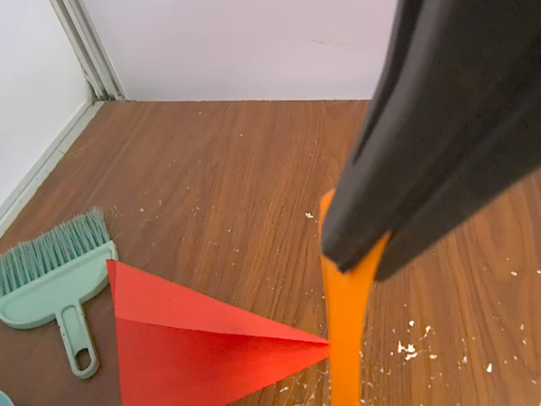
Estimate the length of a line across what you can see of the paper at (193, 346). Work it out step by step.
Real span ~ 17.9 cm
Edge pixels: (118, 354), (315, 335)
Span in the image = sqrt((315 - 118)**2 + (354 - 335)**2) = 198 px
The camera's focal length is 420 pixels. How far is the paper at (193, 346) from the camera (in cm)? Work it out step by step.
Depth = focal length * real span / span in the image = 420 * 17.9 / 198 = 38.0 cm
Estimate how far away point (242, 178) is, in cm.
52.2
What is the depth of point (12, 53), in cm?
52.2
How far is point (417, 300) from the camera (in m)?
0.395
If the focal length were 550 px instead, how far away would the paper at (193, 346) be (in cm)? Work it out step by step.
Depth = focal length * real span / span in the image = 550 * 17.9 / 198 = 49.7 cm
